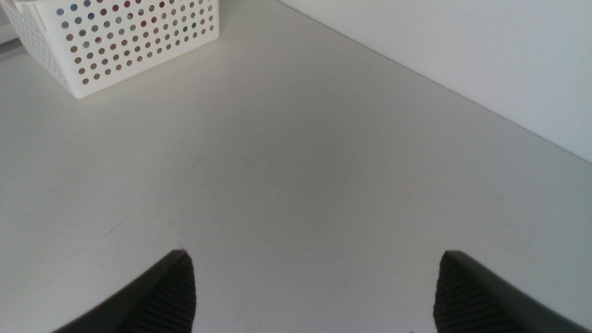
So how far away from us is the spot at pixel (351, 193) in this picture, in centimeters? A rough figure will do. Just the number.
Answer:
48
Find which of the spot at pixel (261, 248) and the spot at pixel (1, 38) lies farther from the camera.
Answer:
spot at pixel (1, 38)
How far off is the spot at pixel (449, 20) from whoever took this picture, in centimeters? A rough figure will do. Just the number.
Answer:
56
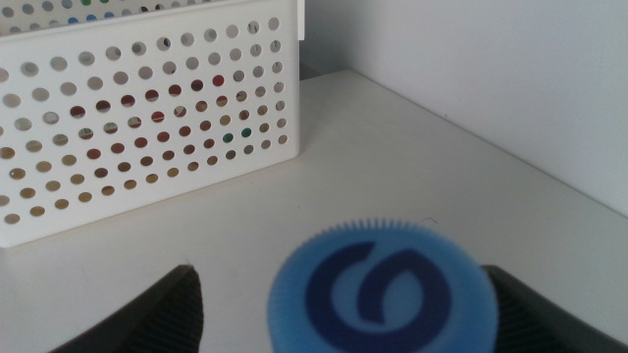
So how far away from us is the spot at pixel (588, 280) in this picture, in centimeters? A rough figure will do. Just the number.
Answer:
28
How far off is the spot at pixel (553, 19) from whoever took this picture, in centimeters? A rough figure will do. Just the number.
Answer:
33
